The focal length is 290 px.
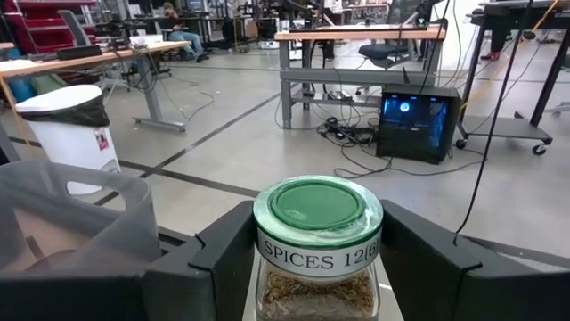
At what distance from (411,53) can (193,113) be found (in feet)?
7.678

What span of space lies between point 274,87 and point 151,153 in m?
2.074

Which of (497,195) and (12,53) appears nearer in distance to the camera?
(497,195)

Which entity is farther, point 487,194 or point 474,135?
point 474,135

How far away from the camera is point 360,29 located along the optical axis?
6.995 feet

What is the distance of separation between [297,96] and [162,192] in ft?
4.769

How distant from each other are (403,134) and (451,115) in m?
0.320

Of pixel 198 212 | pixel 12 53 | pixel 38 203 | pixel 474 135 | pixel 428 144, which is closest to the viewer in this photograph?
pixel 38 203

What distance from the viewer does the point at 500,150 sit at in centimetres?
214.9

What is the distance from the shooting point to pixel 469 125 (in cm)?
235.7

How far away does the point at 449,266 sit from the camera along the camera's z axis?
0.206 ft

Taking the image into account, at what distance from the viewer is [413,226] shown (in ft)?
0.265

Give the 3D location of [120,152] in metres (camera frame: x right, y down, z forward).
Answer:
(-1.379, -0.076, 2.372)

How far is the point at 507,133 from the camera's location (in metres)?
2.235

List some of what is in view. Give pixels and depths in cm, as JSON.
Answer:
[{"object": "green lid", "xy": [318, 207], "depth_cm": 9.7}]

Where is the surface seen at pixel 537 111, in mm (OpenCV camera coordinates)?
(1981, -403, 2241)

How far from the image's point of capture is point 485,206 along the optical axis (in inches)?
62.37

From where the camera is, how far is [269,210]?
0.095 m
